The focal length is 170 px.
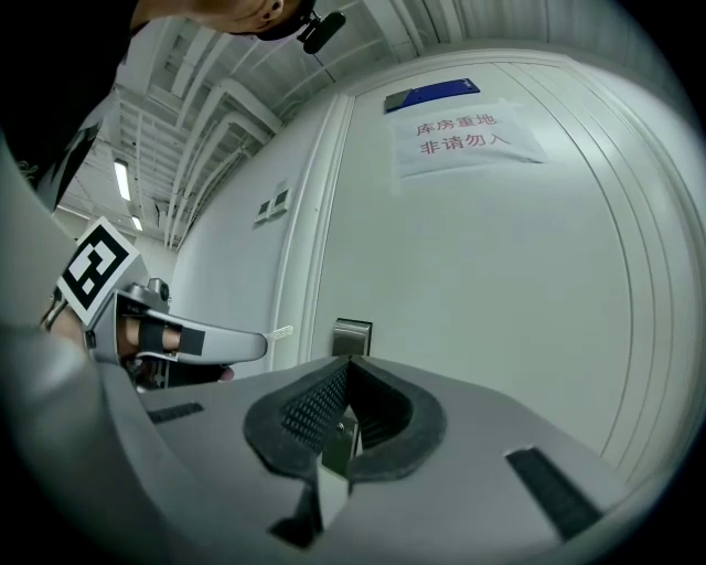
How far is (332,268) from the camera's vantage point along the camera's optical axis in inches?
13.34

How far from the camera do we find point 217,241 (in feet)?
2.899

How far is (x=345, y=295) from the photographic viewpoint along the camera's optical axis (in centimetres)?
30.8

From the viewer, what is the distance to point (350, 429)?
0.743 feet

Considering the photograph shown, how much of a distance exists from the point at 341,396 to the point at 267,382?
47 mm

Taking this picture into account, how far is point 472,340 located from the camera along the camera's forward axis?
0.189 m

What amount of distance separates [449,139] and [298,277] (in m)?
0.447

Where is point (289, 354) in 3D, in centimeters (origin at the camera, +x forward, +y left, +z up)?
(32.7, 13.7, -16.7)

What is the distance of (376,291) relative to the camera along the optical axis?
27.8cm

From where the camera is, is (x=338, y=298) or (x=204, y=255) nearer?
(x=338, y=298)

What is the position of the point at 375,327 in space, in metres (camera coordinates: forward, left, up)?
(0.265, -0.036, -0.082)

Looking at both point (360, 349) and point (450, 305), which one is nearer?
point (450, 305)

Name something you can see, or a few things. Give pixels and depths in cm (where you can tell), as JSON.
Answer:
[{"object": "lock plate", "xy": [351, 337], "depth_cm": 27.3}, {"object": "paper notice", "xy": [469, 134]}]

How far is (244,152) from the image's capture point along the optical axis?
3.173 feet

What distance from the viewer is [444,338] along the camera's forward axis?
20.9cm

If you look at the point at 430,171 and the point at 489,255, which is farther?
the point at 430,171

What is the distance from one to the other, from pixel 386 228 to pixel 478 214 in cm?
15.6

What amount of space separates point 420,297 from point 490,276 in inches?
4.13
